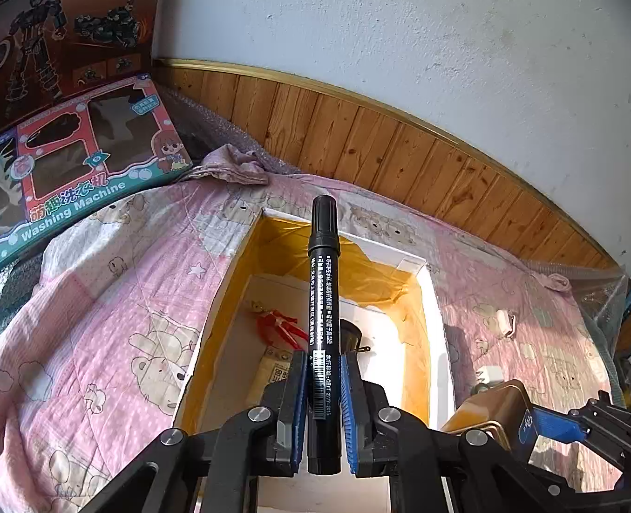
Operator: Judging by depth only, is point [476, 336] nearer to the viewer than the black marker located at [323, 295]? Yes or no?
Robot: no
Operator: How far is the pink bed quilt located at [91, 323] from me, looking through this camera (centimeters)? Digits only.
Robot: 28.2
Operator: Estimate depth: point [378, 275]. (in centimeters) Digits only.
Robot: 38.4
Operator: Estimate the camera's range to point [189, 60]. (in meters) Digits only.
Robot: 0.515
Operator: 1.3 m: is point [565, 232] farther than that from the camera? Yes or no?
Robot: no
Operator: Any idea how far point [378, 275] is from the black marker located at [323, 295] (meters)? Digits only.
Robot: 0.270
